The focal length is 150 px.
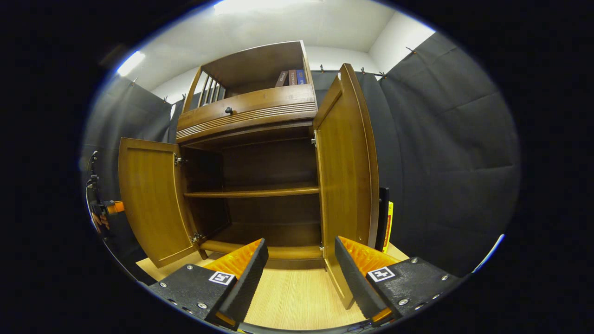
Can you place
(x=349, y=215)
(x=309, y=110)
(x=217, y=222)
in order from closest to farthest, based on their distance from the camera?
(x=349, y=215)
(x=309, y=110)
(x=217, y=222)

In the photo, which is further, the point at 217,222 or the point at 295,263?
the point at 217,222

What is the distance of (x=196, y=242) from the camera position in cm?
48.7

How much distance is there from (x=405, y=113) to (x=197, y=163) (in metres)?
1.394

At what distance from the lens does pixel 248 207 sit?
850 millimetres

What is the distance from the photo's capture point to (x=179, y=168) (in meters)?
0.487

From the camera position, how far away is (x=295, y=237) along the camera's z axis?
63.1 cm

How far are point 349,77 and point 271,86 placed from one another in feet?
2.866

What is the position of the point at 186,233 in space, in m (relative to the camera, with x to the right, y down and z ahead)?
(-0.489, 0.314, 0.455)

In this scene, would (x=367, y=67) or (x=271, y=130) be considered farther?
(x=367, y=67)

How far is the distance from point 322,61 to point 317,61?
0.162 ft

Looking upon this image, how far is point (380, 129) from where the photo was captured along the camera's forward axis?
3.064 ft

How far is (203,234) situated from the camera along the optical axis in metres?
0.562

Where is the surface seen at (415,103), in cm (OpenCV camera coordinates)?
(83.9, -54.9, 70.5)

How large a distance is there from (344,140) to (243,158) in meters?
0.725

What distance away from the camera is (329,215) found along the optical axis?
351 millimetres

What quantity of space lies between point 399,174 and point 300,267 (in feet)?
3.062

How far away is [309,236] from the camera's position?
622 millimetres

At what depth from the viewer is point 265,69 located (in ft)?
2.319

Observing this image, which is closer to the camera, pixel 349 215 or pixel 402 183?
pixel 349 215

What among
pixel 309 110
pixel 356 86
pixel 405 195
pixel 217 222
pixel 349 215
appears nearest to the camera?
pixel 356 86

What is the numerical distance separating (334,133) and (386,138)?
35.69 inches

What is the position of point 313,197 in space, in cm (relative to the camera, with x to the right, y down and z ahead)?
(8.2, 17.0, 81.1)
